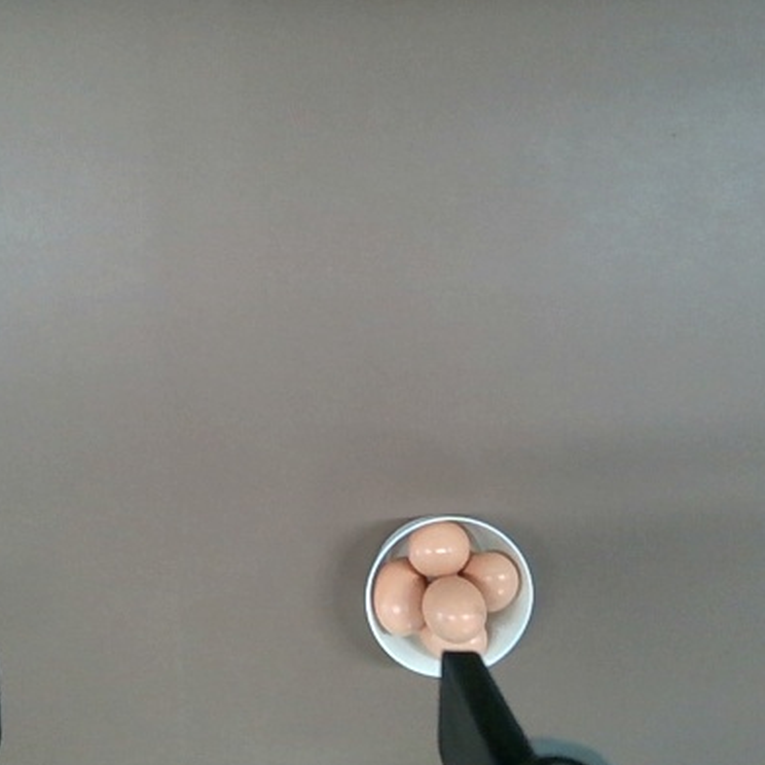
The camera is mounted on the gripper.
Prompt: I'd like to know the width of the orange-brown egg at (398, 584).
(A) 5.9 centimetres (B) 1.9 centimetres (C) 3.4 centimetres (D) 10.4 centimetres
Response: C

Prompt: Actual length of the orange-brown egg at (398, 584), please.
(A) 8.3 centimetres (B) 5.1 centimetres
Response: B

Prompt: Estimate the camera's range to the bowl at (507, 623).
(A) 19.9 centimetres (B) 53.8 centimetres (C) 12.1 centimetres (D) 32.7 centimetres
Response: B

